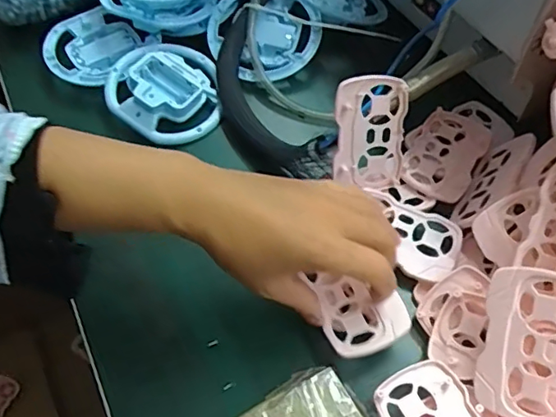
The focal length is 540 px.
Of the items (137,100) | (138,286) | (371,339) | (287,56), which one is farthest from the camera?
(287,56)

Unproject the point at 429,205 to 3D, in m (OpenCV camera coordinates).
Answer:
(0.119, -0.002, 0.422)

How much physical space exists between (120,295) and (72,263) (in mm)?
53

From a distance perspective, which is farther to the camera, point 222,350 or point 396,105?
point 396,105

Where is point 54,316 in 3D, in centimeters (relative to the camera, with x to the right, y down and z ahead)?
(-45.1, 21.8, 109.7)

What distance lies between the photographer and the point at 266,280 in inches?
12.42

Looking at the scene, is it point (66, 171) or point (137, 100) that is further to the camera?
point (137, 100)

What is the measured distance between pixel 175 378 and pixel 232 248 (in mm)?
109

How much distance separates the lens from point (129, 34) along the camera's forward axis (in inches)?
20.58

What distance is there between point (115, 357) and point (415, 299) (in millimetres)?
208

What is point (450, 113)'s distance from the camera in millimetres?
471

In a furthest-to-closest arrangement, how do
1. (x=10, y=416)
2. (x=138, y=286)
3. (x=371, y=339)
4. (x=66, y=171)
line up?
(x=10, y=416) > (x=138, y=286) > (x=371, y=339) > (x=66, y=171)

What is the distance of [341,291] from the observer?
372 mm

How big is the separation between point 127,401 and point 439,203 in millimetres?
268

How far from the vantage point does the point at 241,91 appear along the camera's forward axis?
0.506 m

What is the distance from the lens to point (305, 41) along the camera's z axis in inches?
20.05

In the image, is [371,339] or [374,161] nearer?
[371,339]

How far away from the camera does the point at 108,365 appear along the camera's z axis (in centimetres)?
35.1

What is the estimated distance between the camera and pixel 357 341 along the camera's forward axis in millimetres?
347

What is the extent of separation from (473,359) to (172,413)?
0.637 ft

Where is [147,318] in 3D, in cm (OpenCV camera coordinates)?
(-9.3, 7.8, 38.4)

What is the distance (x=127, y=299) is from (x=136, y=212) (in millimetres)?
107

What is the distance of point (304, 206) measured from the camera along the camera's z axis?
303mm
